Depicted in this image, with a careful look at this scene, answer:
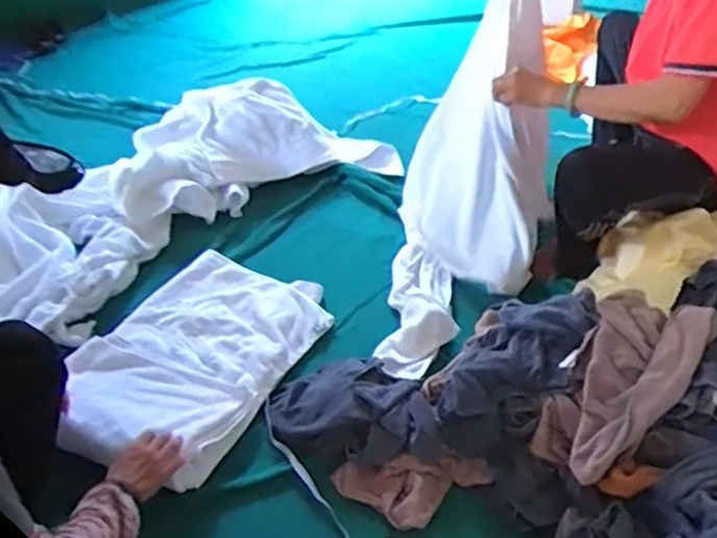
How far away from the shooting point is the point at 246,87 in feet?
6.071

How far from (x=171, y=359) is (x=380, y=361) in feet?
1.357

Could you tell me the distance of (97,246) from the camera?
1.553 metres

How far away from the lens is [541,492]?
38.49 inches

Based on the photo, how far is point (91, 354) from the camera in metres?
1.274

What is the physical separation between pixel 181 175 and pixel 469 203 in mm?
731

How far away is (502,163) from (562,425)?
60.9 cm

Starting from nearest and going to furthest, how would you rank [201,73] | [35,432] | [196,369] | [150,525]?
[35,432]
[150,525]
[196,369]
[201,73]

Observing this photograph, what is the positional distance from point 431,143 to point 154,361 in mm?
780

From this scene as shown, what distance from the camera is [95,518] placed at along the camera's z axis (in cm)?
82.5

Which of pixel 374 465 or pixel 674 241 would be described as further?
pixel 674 241

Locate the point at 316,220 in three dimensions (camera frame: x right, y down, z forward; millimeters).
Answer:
(-105, -123, 1684)

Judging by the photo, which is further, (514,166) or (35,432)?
(514,166)

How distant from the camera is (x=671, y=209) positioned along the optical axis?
122.6 centimetres

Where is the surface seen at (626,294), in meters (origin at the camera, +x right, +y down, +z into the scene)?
(0.414, 0.039, 1.014)

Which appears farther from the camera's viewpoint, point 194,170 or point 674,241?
point 194,170

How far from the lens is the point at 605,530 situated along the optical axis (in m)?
0.884

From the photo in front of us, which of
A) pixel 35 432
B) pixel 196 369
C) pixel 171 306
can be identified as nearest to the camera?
pixel 35 432

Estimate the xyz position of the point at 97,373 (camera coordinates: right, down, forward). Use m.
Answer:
(-0.490, 0.196, 1.250)

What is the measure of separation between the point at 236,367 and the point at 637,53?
990 mm

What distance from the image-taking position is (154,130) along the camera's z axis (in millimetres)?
1756

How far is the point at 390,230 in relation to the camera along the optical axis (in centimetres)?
164.8

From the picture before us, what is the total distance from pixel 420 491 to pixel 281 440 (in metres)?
0.247
